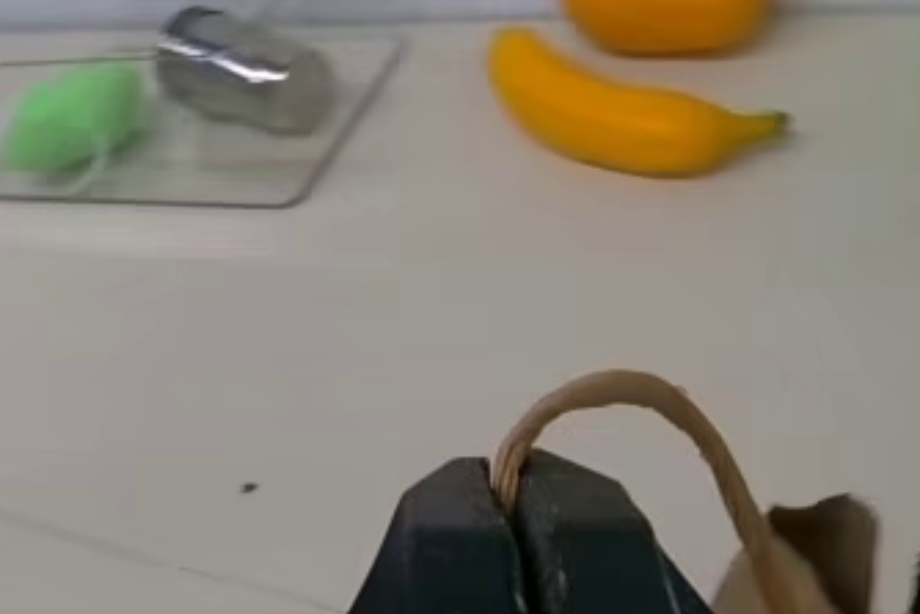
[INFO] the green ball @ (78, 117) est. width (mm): 52
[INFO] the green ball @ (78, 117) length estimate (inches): 3
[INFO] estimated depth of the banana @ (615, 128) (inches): 20
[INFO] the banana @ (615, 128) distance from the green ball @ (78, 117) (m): 0.30
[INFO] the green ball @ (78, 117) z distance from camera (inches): 24
